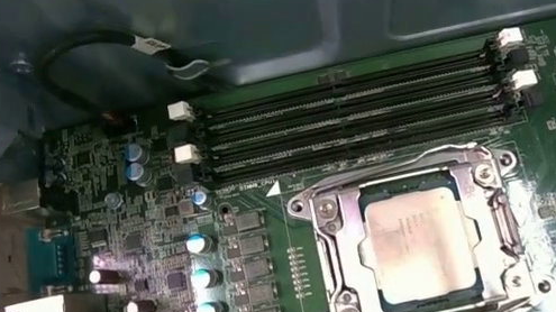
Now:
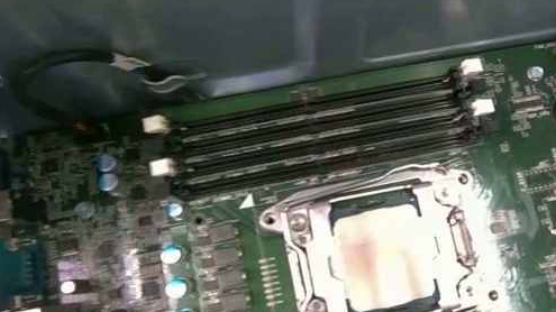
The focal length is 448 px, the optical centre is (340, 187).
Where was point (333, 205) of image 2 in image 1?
[362, 191]
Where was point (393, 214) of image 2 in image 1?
[428, 198]
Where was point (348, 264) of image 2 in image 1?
[380, 252]
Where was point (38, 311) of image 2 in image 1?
[61, 298]
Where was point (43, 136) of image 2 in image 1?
[76, 129]
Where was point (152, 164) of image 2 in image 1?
[175, 150]
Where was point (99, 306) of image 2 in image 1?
[126, 298]
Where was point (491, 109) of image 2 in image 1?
[534, 81]
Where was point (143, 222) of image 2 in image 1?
[169, 212]
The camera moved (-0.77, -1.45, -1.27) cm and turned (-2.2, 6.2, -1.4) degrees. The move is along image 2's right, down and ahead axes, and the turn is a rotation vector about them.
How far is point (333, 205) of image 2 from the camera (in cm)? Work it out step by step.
In image 1: (362, 191)
Lens distortion: small
With the camera's turn undone = (362, 191) rotated by (2.2, -6.2, 1.4) degrees = (314, 174)
Disparity in y = 174 - 205 = -31 px
Pixels from centre = 174 - 187 = -13 px
Depth = (focal length · move down - pixels from centre · move ahead) / disparity = (448 · (-1.45) - (-13) · (-1.27)) / (-31) = (-649.6 - 16.51) / (-31) = -666.11 / (-31) = 21.5 cm
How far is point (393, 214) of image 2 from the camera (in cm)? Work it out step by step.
In image 1: (428, 198)
Lens distortion: small
With the camera's turn undone = (428, 198) rotated by (2.2, -6.2, 1.4) degrees = (378, 182)
Disparity in y = 182 - 214 = -32 px
Pixels from centre = 182 - 187 = -5 px
Depth = (focal length · move down - pixels from centre · move ahead) / disparity = (448 · (-1.45) - (-5) · (-1.27)) / (-32) = (-649.6 - 6.35) / (-32) = -655.95 / (-32) = 20.5 cm
